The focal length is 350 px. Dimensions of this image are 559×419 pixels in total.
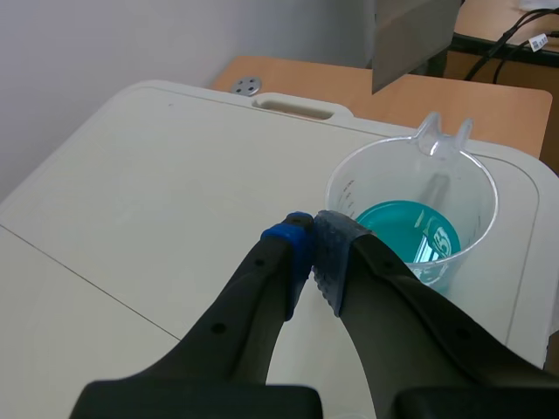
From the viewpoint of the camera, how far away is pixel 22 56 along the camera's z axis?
1.591 feet

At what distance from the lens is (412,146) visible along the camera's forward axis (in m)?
0.231

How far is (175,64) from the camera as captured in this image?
0.700m

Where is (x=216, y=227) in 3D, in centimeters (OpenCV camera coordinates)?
(-6.4, 1.1, 33.2)

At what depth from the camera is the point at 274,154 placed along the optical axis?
37.1cm

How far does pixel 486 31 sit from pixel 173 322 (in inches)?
33.71

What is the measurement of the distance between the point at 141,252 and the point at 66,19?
424 mm

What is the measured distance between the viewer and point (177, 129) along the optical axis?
1.410ft

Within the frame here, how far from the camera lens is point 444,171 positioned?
236 millimetres

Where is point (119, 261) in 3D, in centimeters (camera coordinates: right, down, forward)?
(-15.9, 4.4, 33.3)

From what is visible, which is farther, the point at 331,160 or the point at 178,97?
the point at 178,97

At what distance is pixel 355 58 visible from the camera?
4.813 feet

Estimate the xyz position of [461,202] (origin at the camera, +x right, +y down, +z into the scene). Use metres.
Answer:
(0.122, -0.010, 0.233)

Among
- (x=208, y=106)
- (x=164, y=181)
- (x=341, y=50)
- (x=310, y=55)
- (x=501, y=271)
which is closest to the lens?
(x=501, y=271)

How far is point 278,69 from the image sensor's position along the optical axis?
82.9 centimetres

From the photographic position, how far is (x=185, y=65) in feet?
2.379

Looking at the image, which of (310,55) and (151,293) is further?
(310,55)

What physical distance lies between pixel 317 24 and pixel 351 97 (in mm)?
560

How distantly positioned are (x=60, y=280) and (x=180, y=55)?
1.777 ft

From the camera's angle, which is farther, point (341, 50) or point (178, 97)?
point (341, 50)

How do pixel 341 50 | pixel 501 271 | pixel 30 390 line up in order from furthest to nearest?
pixel 341 50 > pixel 30 390 > pixel 501 271

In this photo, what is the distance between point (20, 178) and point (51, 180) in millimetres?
162

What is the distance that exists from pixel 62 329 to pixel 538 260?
39.4 centimetres
